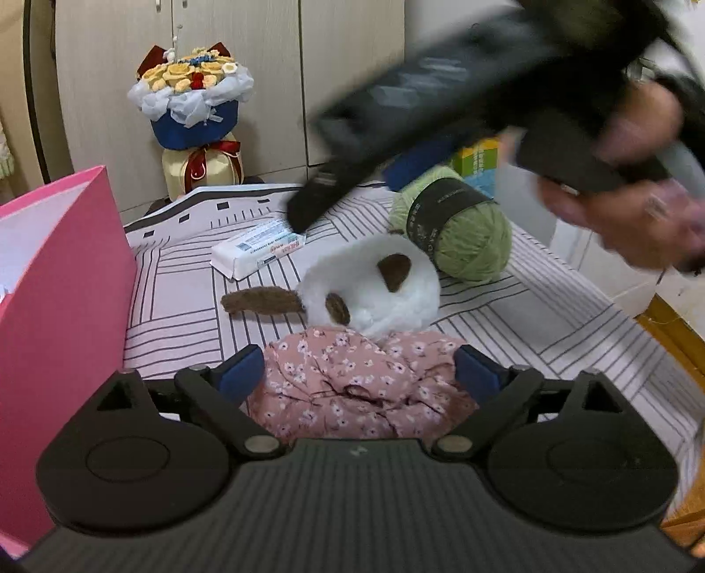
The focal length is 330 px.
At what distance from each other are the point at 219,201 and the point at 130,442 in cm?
39.2

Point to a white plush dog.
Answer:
[374, 286]

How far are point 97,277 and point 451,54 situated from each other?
0.771ft

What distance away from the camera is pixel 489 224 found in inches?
9.47

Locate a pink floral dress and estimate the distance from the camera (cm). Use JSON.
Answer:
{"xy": [352, 388], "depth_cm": 14.1}

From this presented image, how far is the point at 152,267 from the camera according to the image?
0.28 meters

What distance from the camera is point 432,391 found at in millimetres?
145

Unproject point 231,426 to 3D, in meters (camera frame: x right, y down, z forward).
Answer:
(-0.028, 0.034, 0.064)

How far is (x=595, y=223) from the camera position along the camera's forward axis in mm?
116

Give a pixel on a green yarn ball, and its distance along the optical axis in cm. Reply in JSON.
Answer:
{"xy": [458, 233], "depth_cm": 24.0}

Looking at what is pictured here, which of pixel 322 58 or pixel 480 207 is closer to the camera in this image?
pixel 480 207

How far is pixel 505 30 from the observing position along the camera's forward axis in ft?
0.23

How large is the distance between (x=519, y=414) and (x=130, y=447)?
0.09 meters

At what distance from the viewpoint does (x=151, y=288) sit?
25.0 centimetres

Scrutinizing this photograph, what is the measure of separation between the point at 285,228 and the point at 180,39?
0.75 metres

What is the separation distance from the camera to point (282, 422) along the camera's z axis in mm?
138

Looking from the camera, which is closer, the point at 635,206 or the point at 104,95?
the point at 635,206

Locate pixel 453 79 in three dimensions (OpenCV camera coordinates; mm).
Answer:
(26, -51, 74)

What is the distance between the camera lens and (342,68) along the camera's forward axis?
0.84 m

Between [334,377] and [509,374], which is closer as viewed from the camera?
[509,374]

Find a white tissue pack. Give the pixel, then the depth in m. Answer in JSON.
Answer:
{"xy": [260, 251], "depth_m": 0.270}
